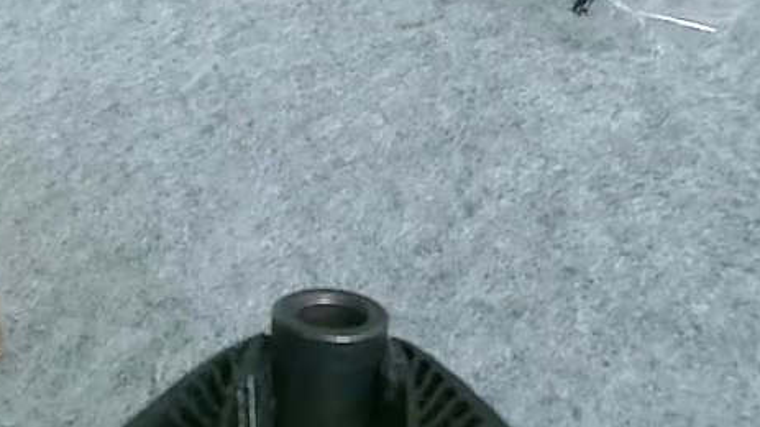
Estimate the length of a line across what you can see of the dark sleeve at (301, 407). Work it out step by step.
Real span ≈ 2.2 cm
Edge pixels: (257, 401), (379, 419)
Span in pixels = √((379 - 257)² + (419 - 401)²) = 123 px
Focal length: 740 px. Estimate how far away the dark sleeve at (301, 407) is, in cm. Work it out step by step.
Distance from the camera = focal length × real span / span in pixels = 740 × 2.2 / 123 = 13.2 cm
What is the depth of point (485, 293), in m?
0.215
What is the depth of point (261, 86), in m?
0.296
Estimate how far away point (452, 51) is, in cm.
28.4
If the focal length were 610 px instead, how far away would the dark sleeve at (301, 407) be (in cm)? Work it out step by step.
Distance from the camera = focal length × real span / span in pixels = 610 × 2.2 / 123 = 10.9 cm
